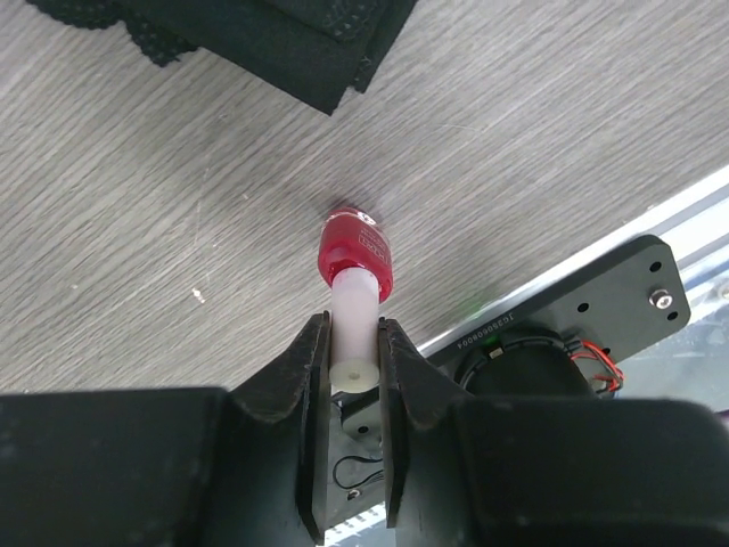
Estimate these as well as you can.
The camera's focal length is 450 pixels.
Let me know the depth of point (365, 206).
19.7 cm

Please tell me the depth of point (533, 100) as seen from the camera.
18.1 cm

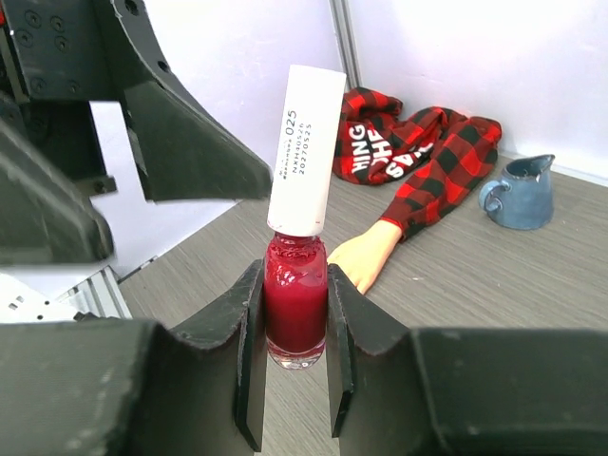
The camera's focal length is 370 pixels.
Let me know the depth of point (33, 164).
8.9 cm

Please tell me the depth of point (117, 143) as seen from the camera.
69.2 cm

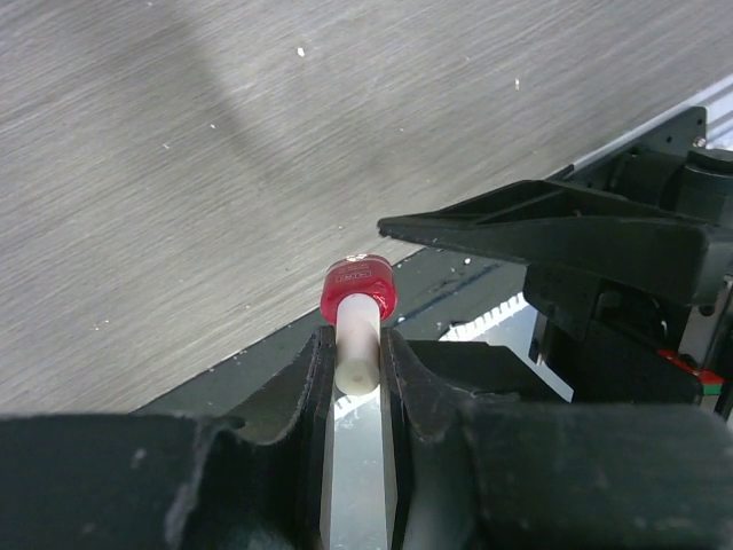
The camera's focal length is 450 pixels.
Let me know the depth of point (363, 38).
32.1 cm

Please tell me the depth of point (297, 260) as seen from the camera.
37.6 cm

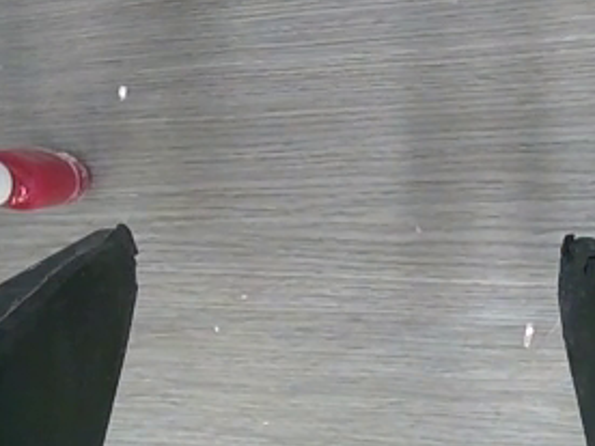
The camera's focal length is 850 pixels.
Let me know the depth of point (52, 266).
12.6 cm

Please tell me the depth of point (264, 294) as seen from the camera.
33.6 cm

